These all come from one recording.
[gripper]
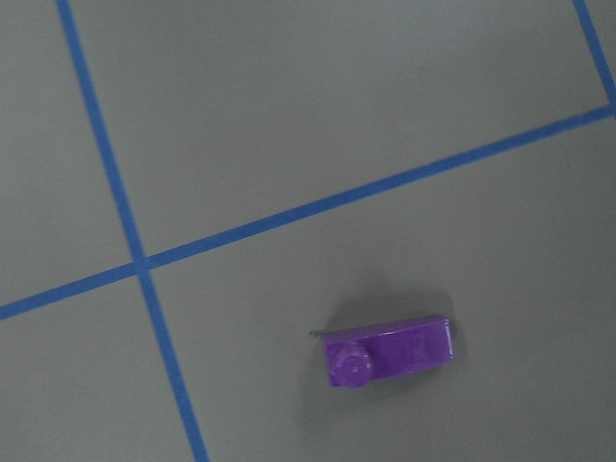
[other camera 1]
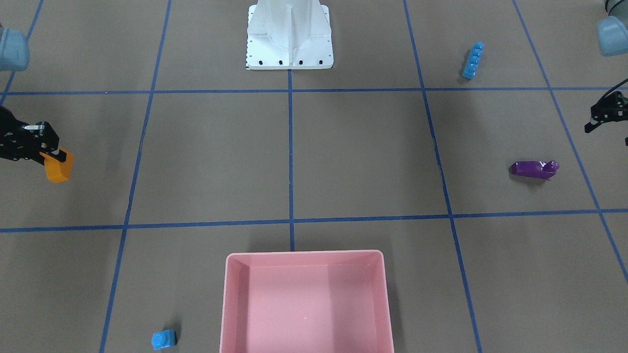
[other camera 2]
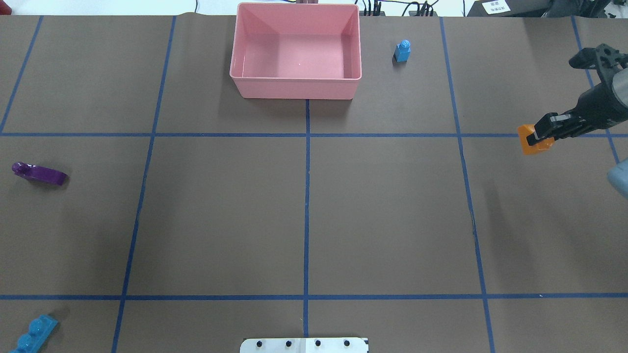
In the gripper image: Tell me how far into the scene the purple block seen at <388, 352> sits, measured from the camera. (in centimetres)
30.4

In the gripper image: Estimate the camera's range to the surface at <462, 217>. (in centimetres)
35.1

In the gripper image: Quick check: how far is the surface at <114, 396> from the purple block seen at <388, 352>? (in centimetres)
20.4

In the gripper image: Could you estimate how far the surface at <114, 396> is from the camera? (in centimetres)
33.2

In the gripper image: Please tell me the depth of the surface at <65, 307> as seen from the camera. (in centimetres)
33.4

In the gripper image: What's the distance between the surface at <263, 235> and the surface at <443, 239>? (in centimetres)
14.0

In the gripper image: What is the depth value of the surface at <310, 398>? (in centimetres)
33.9

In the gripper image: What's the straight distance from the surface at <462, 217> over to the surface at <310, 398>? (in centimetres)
18.3

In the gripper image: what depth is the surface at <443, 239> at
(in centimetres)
34.9

